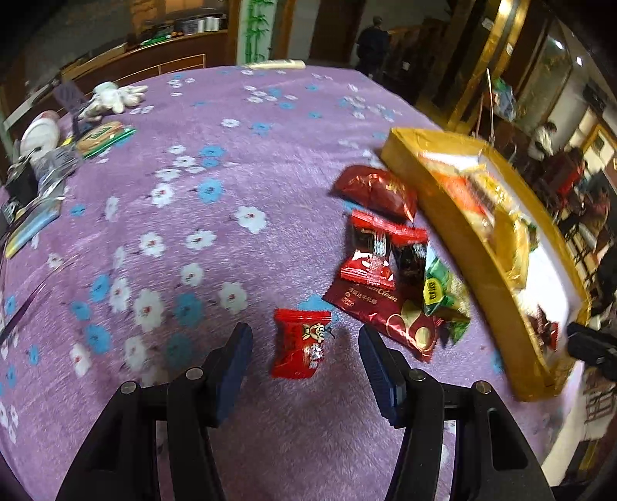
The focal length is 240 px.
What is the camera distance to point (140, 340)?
4.44 inches

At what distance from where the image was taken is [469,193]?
214 millimetres

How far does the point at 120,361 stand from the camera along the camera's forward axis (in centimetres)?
10.2

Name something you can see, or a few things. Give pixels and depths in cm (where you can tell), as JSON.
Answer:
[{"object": "red-black packet", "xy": [382, 251], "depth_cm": 15.7}, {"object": "white cup", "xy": [39, 131]}, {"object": "small red candy packet", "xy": [301, 343], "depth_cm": 12.0}, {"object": "green packet", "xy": [440, 289], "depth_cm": 12.9}, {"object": "dark red pouch", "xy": [376, 189], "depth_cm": 18.4}]

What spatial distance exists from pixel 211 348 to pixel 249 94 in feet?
1.23

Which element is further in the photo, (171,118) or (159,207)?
(171,118)

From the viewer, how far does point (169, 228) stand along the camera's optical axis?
15.5 centimetres

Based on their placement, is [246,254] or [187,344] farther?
[246,254]

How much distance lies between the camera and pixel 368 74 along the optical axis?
2.33m

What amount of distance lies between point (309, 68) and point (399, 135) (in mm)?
422

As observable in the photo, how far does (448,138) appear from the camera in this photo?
254mm

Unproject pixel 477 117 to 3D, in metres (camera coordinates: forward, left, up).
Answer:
(1.376, -1.539, 1.324)

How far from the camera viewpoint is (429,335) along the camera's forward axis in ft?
0.45

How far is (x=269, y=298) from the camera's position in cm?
14.6

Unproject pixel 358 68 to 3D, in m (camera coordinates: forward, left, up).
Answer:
(2.292, -0.713, 2.636)

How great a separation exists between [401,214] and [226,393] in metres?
0.18

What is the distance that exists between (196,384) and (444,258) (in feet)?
0.68

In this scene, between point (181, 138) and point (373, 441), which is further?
point (181, 138)
